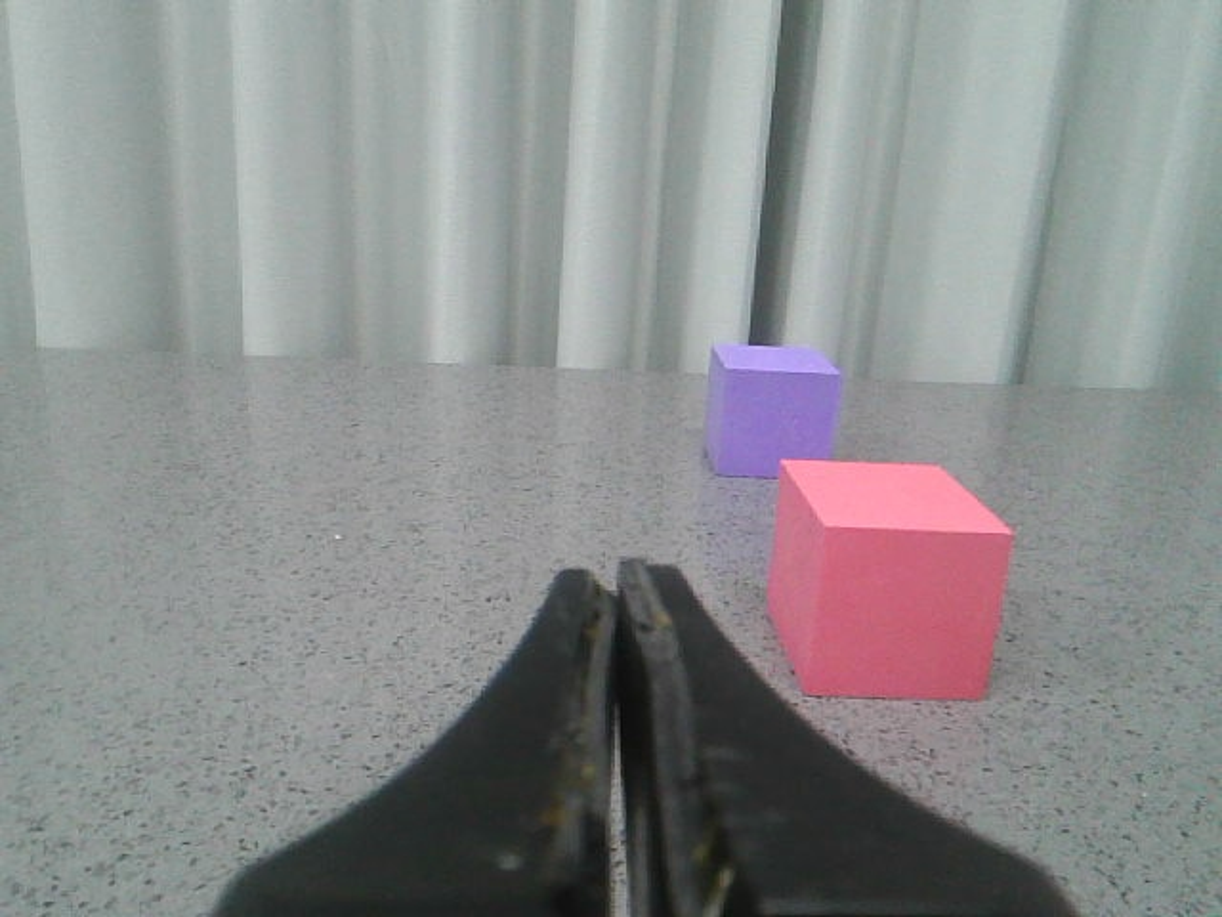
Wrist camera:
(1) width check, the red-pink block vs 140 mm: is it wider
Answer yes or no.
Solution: No.
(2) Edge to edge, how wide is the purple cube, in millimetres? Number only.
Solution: 70
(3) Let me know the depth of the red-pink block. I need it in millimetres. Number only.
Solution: 294
